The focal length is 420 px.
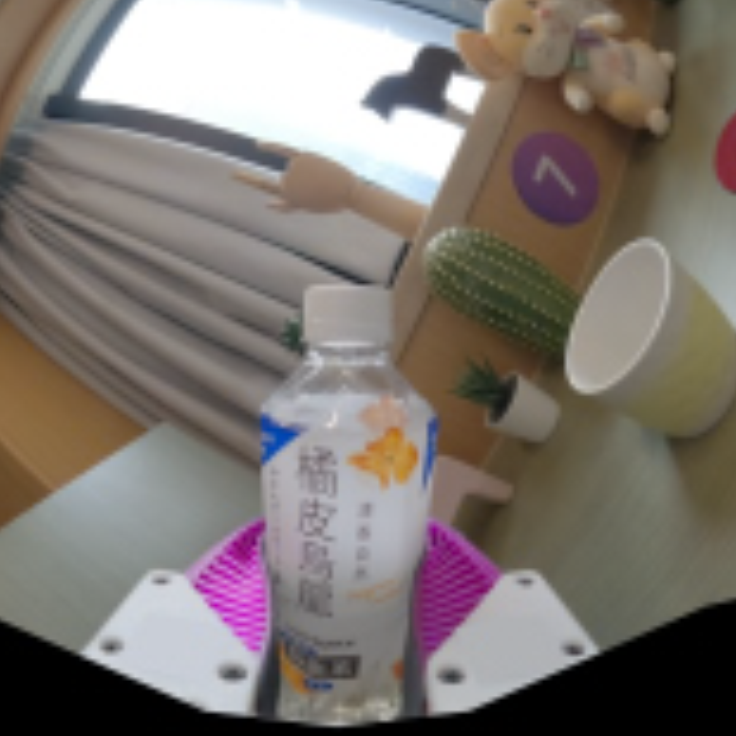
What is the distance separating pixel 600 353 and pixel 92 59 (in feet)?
5.775

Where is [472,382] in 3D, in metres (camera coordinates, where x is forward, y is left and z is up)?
(0.382, -0.098, -0.014)

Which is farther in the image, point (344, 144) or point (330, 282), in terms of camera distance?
point (344, 144)

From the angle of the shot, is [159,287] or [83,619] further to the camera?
[159,287]

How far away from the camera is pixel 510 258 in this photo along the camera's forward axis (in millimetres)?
364

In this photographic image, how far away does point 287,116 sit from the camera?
98.5cm

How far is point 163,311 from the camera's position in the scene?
0.794 meters

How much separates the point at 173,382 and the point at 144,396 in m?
0.175

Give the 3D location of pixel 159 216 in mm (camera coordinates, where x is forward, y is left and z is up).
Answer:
(769, 445, 325)

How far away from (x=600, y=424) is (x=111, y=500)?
1.479 ft

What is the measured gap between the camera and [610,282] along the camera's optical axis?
0.222 m

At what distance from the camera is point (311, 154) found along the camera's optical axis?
1.732 feet

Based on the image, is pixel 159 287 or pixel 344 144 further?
pixel 344 144

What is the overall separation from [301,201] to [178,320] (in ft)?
1.409

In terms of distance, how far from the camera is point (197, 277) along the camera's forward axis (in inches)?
29.52

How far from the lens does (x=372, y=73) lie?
96.7 centimetres

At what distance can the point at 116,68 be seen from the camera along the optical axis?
0.974 meters

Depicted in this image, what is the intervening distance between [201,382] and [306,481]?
716 mm

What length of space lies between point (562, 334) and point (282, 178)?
41.9 centimetres

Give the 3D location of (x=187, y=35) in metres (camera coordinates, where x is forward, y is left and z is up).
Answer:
(0.960, 0.591, 1.128)

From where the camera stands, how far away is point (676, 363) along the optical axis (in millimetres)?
155

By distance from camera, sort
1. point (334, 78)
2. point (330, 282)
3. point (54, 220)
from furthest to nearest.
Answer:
point (334, 78) > point (54, 220) > point (330, 282)

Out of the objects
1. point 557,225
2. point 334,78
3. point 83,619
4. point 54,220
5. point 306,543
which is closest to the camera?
point 306,543
